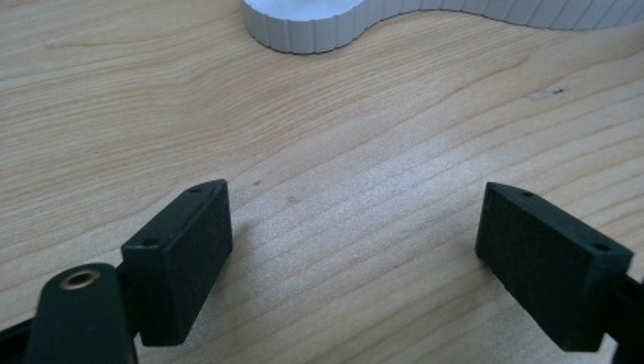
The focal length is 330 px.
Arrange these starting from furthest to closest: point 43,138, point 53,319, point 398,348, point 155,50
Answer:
point 155,50 → point 43,138 → point 398,348 → point 53,319

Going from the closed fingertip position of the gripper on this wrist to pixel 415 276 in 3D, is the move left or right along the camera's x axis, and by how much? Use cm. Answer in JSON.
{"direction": "right", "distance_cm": 1.9}

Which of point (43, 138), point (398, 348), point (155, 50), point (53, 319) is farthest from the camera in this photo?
point (155, 50)

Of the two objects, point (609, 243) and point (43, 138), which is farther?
point (43, 138)

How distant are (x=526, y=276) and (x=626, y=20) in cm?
15.7

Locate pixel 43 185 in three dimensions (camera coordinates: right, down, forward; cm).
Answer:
(-9.7, 0.1, 11.3)

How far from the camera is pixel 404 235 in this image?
105 millimetres

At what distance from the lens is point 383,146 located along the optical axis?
121 mm

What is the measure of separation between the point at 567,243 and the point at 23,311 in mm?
135

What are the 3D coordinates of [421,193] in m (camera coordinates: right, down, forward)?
(0.034, 0.004, 0.112)

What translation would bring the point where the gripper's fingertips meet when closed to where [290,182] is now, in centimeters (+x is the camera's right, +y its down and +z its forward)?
(-2.0, -0.7, 0.1)

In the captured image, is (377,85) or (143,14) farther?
(143,14)

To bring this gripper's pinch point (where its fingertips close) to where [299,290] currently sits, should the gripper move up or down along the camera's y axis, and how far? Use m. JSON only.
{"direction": "down", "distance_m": 0.025}

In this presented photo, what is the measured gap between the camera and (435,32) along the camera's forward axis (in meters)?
0.151

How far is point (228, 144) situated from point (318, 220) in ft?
0.146

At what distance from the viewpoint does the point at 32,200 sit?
0.363 ft

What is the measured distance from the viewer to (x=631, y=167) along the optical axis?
0.382 ft

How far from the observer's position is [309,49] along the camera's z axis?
0.464ft

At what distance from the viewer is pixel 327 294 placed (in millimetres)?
97

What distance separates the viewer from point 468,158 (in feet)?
0.389

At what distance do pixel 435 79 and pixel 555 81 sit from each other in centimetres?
5.0

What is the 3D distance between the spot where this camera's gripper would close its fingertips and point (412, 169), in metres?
0.026

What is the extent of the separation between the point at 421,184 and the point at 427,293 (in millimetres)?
37

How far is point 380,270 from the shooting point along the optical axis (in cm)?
10.0

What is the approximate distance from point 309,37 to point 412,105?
0.169ft

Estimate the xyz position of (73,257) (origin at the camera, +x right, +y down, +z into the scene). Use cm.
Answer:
(-7.8, 2.3, 10.2)

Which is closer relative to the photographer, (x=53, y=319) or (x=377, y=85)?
(x=53, y=319)
